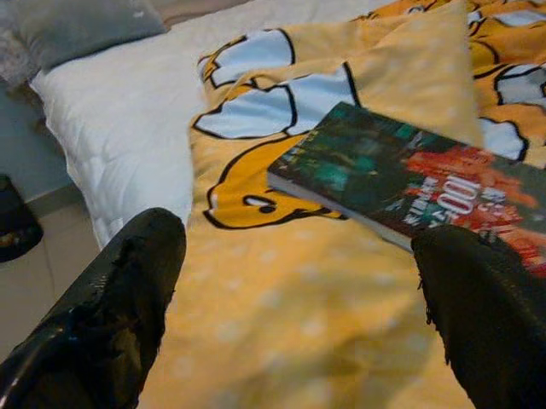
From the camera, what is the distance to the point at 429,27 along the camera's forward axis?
1.156 feet

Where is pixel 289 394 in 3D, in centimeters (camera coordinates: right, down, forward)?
(0.7, 8.3, 15.1)

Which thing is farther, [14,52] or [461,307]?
[14,52]

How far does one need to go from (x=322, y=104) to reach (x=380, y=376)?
267 millimetres

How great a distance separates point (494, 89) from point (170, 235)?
46.6 centimetres

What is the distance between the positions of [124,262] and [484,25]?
0.730 metres

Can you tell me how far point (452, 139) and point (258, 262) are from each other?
0.218 meters

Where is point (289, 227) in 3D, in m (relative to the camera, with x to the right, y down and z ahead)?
(0.011, 0.016, 0.221)

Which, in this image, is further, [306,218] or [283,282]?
[306,218]

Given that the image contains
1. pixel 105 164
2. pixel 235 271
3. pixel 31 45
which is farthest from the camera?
pixel 31 45

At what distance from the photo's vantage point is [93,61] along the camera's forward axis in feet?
3.369

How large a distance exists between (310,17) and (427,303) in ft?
3.446

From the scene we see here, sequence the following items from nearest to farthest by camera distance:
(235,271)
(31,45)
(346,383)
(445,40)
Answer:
(346,383)
(235,271)
(445,40)
(31,45)

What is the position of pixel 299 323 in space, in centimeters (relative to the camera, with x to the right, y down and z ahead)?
(1.3, 5.9, 17.0)

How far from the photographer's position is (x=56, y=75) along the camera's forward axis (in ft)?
3.260

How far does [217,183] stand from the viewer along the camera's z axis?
30.7 cm

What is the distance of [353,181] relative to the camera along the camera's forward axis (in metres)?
0.261

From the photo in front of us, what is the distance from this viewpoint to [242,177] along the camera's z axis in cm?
29.8

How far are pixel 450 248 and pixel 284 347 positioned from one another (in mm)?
103

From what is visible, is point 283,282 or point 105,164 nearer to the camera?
point 283,282

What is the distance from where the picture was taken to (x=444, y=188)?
0.851 feet

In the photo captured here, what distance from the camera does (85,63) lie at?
3.361ft

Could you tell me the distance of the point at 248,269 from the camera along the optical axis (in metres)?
0.201
